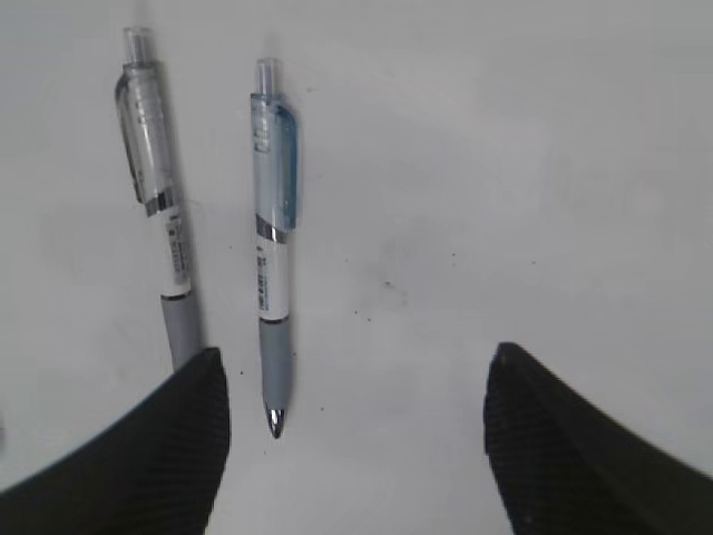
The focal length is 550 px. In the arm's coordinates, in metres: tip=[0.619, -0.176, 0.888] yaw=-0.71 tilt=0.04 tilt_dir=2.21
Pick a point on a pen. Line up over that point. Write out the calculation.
Pen: pixel (137, 94)
Going straight down, the gripper lands at: (358, 210)
Error right in the picture ≈ -0.076 m
Error up in the picture ≈ 0.043 m
Picture right, in the arm's axes = (cos(yaw), sin(yaw)) = (cos(-0.71), sin(-0.71)) = (0.758, -0.652)
Picture up, in the arm's axes = (-sin(yaw), cos(yaw)) = (0.652, 0.758)
Move = error right * picture right + error up * picture up = -0.076 * (0.758, -0.652) + 0.043 * (0.652, 0.758) = (-0.030, 0.082) m
Target = tip + move = (0.619, -0.176) + (-0.030, 0.082) = (0.589, -0.094) m
Distance to move = sqrt((-0.030)^2 + 0.082^2) = 0.087 m
Lined up before the move (within 0.02 m)? 0.087 >= 0.02, so no
